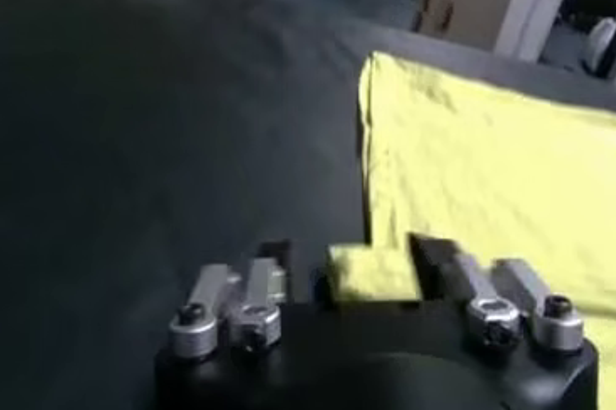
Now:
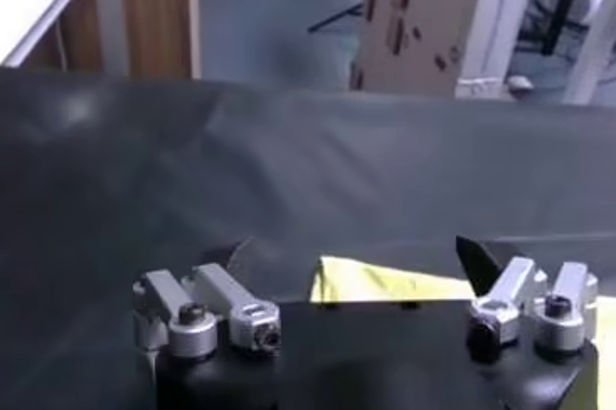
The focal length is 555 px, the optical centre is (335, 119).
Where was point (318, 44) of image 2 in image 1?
hidden
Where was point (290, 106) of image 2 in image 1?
[309, 17]
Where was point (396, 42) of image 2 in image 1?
hidden
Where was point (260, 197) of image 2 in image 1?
[272, 53]
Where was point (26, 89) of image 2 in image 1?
out of view
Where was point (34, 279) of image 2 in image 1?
[118, 55]
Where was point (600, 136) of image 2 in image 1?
[543, 80]
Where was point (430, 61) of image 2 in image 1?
hidden
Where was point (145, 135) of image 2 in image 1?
[202, 9]
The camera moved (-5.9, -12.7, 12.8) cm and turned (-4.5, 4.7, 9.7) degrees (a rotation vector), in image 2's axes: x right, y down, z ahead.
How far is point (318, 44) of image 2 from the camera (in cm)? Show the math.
In image 1: hidden, so can't triangulate
Depth: about 231.2 cm
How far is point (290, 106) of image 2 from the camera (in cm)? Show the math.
In image 1: (309, 17)
Lens distortion: small
Corrected for the turn = (309, 17) rotated by (4.5, -4.7, -9.7) degrees = (241, -20)
Disparity in y = -20 - 106 = -126 px
Pixels from centre = -20 - 119 = -139 px
Depth = (focal length * move down - pixels from centre * move ahead) / disparity = (555 * (-12.7) - (-139) * 12.8) / (-126) = (-7048.5 - (-1779.2)) / (-126) = -5269.3 / (-126) = 41.8 cm
